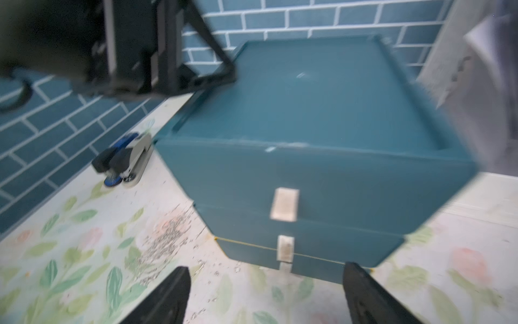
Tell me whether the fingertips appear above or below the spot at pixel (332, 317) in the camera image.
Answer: above
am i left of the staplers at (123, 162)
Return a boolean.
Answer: false
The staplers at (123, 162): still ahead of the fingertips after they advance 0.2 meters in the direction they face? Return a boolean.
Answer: true
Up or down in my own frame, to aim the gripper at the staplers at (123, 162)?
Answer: down
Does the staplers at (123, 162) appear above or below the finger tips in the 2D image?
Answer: above
